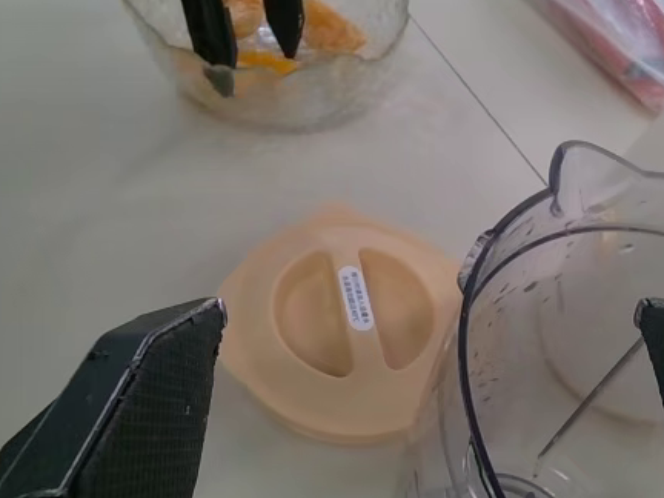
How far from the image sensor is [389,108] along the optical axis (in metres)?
0.43

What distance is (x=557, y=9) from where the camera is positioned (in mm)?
530

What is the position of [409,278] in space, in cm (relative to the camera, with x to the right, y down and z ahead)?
(4.1, 1.6, 31.6)

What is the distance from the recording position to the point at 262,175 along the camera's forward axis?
1.232 ft

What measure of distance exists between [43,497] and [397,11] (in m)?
0.42

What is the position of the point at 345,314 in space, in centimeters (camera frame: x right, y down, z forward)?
(0.7, 3.2, 29.1)

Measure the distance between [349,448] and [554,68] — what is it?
1.194 feet

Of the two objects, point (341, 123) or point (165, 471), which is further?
point (341, 123)

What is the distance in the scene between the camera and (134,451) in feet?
0.22

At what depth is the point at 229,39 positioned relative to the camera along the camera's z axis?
33.4 cm

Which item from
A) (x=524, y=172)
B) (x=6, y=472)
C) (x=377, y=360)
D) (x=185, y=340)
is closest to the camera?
(x=6, y=472)

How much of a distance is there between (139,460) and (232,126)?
0.35 m

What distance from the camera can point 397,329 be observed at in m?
0.30

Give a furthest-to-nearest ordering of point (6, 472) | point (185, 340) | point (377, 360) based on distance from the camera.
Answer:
point (377, 360) → point (185, 340) → point (6, 472)

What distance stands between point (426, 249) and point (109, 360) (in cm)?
27.0

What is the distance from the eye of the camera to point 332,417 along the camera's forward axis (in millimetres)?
266

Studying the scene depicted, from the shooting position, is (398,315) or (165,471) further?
(398,315)

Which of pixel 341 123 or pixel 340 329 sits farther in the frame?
pixel 341 123

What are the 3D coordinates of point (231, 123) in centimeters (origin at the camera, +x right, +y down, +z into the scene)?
(-6.3, -8.0, 40.0)

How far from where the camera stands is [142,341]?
0.245ft

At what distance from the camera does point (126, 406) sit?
67mm

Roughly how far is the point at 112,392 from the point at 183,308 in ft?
0.09

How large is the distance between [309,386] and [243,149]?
0.17 metres
